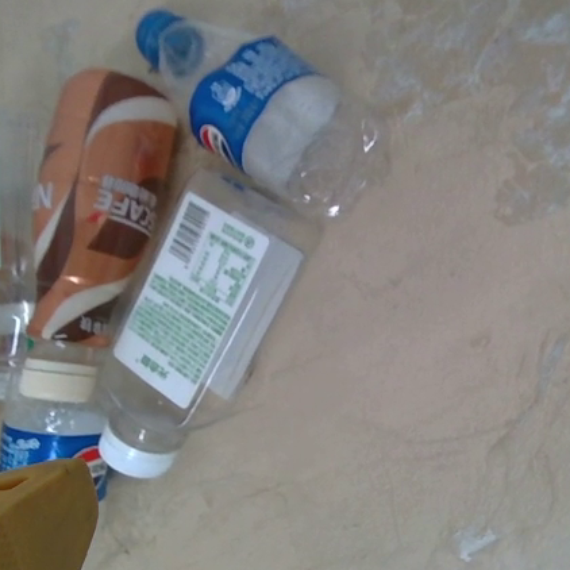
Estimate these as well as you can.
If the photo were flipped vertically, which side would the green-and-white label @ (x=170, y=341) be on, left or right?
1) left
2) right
1

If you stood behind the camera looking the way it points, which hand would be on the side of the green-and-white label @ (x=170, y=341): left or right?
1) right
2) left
2

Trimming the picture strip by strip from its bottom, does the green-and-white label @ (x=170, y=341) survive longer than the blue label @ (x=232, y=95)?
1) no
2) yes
1

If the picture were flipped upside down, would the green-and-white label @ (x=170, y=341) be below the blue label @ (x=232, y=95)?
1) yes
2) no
2

